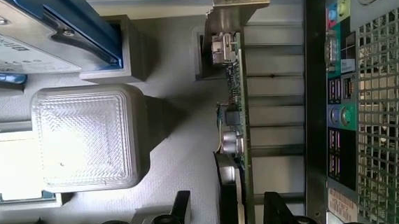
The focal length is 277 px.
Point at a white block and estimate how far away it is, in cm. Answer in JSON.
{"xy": [87, 137], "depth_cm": 7.2}
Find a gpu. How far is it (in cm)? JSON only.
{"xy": [233, 127], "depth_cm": 14.3}
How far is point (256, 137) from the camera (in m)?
0.219
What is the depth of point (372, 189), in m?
0.150
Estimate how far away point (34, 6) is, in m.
0.087
